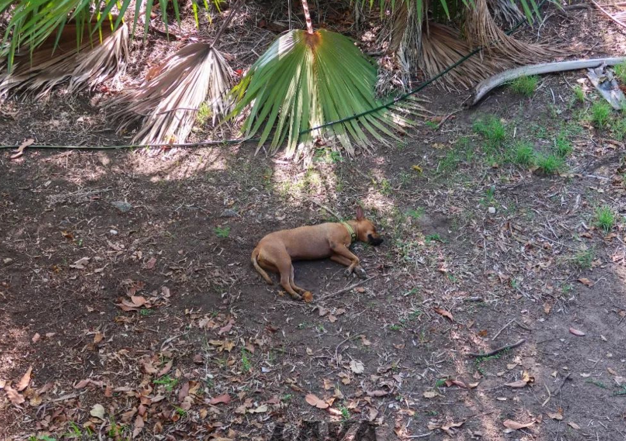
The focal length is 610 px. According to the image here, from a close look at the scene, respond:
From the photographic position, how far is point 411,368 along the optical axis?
14.4 ft

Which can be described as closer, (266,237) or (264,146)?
(266,237)

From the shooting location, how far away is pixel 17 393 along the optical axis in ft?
13.3

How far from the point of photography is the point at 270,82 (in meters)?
6.04

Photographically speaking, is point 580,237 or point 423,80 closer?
point 580,237

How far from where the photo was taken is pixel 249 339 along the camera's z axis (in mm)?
4530

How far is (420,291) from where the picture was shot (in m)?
4.92

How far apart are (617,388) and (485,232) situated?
168 cm

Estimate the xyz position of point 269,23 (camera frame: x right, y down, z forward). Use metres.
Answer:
(-0.53, -2.39, 7.35)

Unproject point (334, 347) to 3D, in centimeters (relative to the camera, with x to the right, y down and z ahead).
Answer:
(16, 95, 452)

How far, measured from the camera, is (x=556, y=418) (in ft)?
13.2

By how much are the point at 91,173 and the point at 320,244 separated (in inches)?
96.7

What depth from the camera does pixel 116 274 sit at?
4942 millimetres

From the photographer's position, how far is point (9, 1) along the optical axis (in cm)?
597

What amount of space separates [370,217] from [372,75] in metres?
1.69

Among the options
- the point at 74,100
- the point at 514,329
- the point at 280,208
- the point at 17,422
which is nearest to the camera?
the point at 17,422

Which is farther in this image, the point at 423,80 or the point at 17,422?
the point at 423,80

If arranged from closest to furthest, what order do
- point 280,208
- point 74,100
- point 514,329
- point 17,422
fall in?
point 17,422
point 514,329
point 280,208
point 74,100

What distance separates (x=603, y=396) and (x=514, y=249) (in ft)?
4.73

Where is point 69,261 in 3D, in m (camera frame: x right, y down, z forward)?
(-2.00, 0.34, 5.01)

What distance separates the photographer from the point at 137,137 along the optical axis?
630cm

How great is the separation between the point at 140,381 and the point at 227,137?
115 inches

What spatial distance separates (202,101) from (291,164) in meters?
1.23
